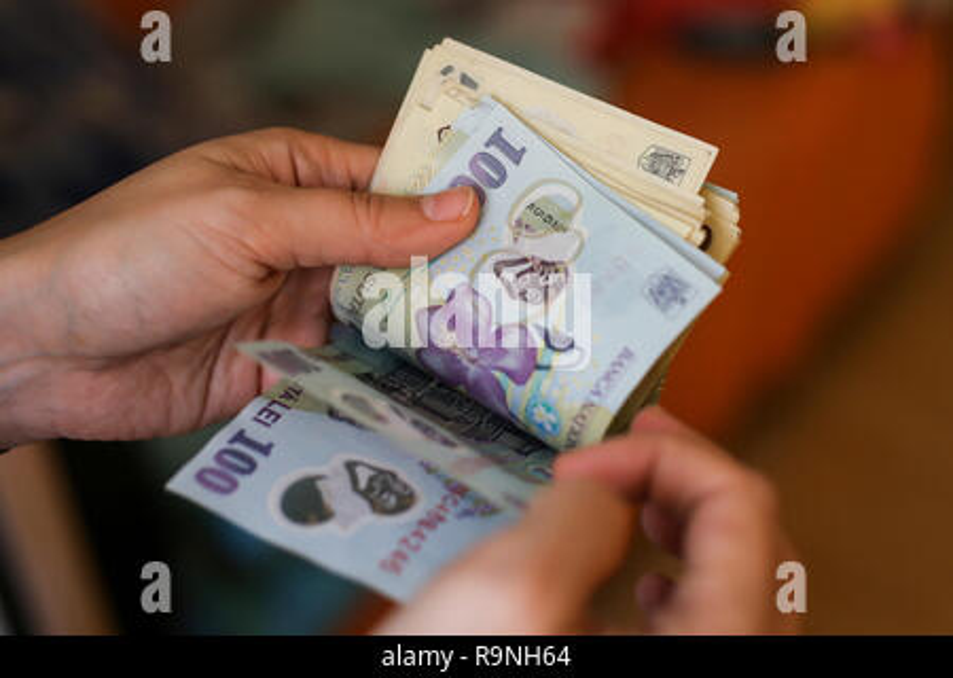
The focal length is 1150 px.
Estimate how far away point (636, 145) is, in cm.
31.6
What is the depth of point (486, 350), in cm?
31.4
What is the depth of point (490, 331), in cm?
31.3
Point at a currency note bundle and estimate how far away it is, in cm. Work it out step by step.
Pixel: (479, 329)
Edge pixels: (289, 549), (653, 126)
Span in the image = sqrt((653 - 289)**2 + (549 - 126)**2) = 558 px
True span ~ 15.0 cm
Distance from the camera = focal length * true span / span in the image = 1150 * 15.0 / 558 = 30.9 cm
